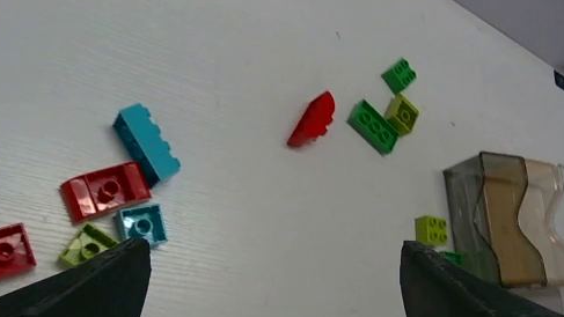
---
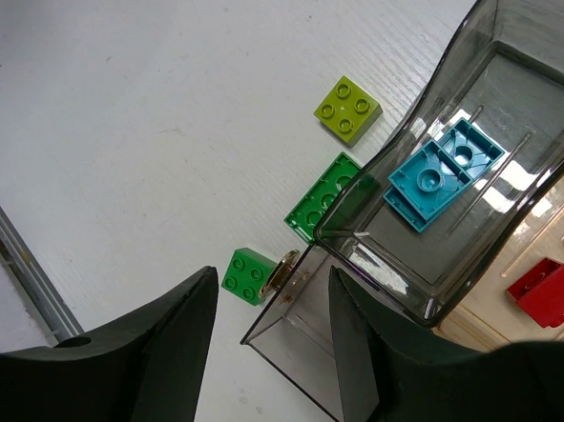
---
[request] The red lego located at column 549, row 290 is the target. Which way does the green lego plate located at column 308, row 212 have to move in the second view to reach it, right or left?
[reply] Right.
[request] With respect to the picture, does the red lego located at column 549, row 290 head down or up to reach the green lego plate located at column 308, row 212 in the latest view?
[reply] Up.
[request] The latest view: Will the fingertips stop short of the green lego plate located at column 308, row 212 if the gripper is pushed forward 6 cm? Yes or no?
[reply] Yes.
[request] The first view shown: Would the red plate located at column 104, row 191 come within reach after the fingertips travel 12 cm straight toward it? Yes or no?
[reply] No.
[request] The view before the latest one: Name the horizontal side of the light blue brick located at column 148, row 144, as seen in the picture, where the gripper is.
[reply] Right.
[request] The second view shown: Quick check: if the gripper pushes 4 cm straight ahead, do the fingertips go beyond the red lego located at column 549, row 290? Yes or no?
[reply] Yes.
